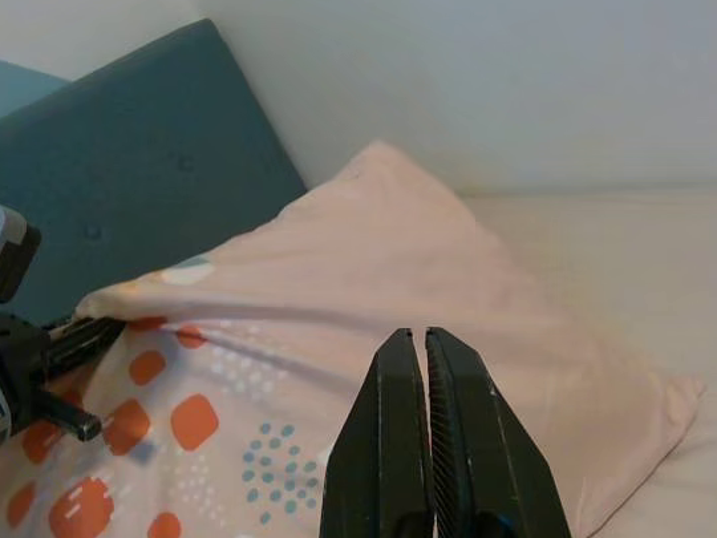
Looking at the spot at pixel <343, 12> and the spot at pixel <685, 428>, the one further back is the spot at pixel <343, 12>.
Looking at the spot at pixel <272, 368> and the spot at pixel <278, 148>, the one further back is the spot at pixel <278, 148>.
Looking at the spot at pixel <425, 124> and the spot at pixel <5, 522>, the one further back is the spot at pixel <425, 124>.
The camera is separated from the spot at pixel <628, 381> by forty-six centimetres.
